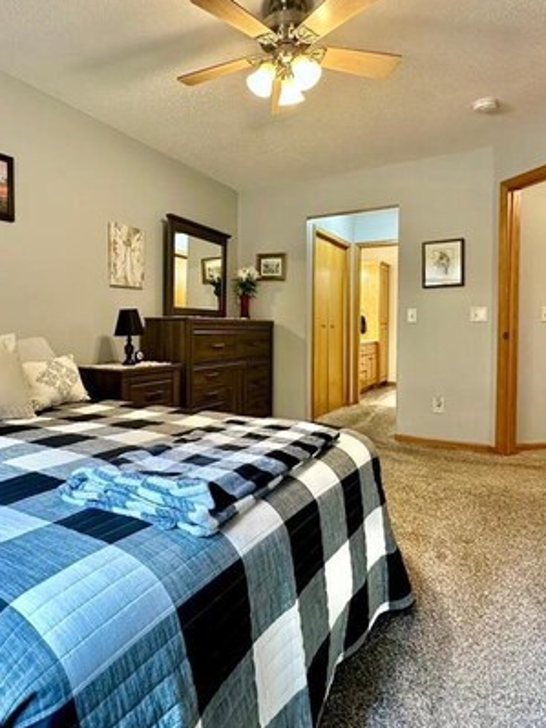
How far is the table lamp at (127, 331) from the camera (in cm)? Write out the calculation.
Edge pixels: (128, 307), (128, 365)
Actual size ≈ 38.0 cm
Size in pixels = 365 - 307 = 58 px
Focal length ≈ 510 px
Depth = focal length × actual size / size in pixels = 510 × 38.0 / 58 = 334.1 cm
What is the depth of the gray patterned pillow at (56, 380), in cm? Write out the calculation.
Edge pixels: (30, 386), (81, 376)
Actual size ≈ 25.3 cm
Size in pixels = √((81 - 30)² + (386 - 376)²) = 52 px
Depth = focal length × actual size / size in pixels = 510 × 25.3 / 52 = 248.1 cm
